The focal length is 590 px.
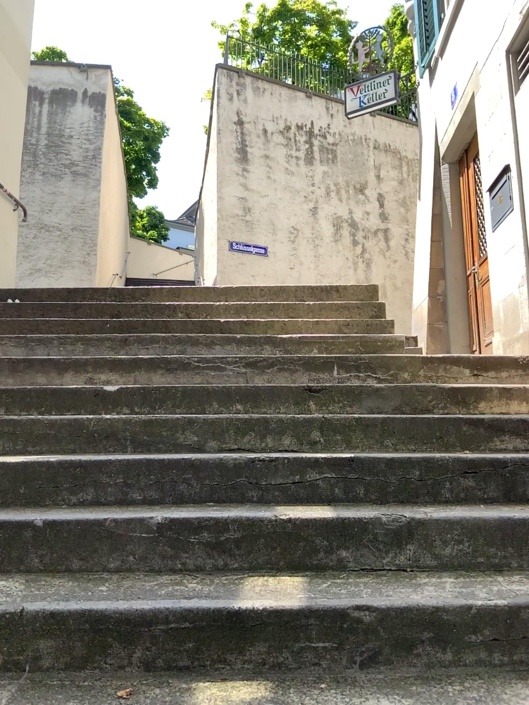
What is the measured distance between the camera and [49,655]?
1422mm

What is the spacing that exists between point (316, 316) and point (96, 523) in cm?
221

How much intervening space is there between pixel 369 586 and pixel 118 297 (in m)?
3.09

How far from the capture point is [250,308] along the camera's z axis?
12.8ft

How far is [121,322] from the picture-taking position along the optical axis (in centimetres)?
368

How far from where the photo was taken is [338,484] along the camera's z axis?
2.10 meters

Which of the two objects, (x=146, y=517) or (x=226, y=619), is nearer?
(x=226, y=619)

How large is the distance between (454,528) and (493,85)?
13.2ft

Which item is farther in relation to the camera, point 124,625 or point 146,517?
point 146,517

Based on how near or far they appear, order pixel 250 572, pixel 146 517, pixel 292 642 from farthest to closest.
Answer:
pixel 146 517, pixel 250 572, pixel 292 642

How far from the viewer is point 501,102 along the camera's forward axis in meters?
4.47

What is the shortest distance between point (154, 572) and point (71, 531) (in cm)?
31

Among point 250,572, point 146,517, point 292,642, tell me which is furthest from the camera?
point 146,517

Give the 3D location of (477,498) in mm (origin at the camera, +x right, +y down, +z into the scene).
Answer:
(733, 514, 2041)

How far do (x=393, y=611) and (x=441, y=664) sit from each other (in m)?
0.16

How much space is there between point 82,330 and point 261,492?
1.92 meters

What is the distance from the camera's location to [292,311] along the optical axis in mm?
3830

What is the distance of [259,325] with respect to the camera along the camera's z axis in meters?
3.58

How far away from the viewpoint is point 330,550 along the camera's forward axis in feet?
5.82

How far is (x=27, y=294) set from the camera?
167 inches

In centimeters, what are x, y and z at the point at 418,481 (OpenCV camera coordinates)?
(55, 47, 212)

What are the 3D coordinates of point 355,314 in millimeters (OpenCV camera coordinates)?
(581, -236, 3799)
